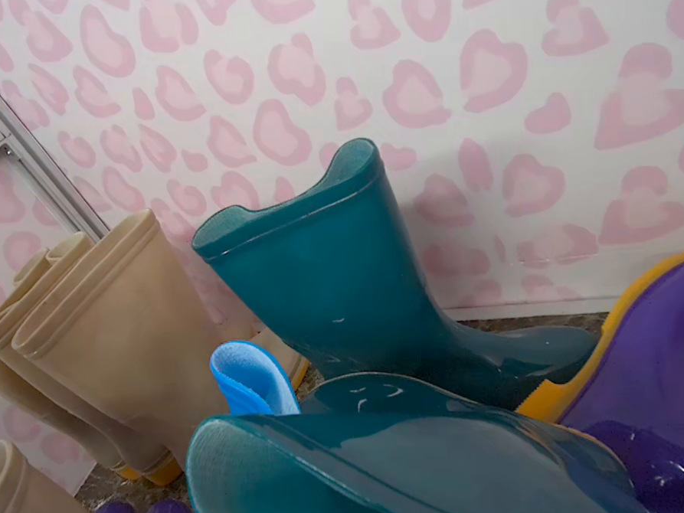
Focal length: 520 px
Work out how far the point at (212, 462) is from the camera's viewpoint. 167 mm
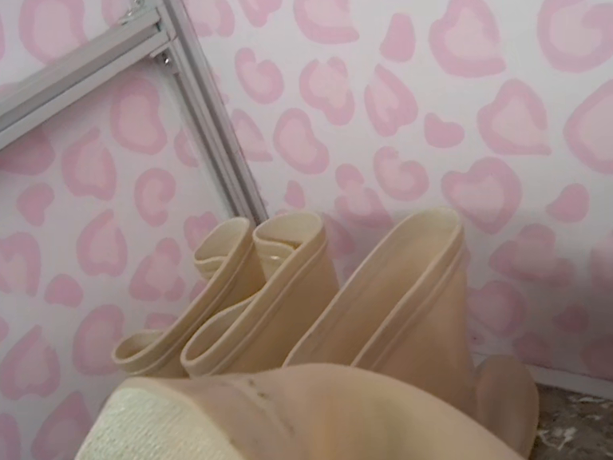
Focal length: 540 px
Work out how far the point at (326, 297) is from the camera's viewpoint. 385 mm
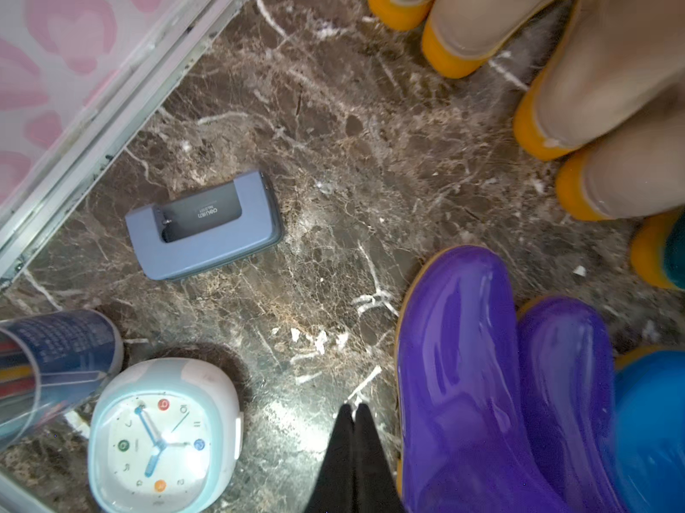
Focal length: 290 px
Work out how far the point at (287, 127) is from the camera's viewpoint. 248 mm
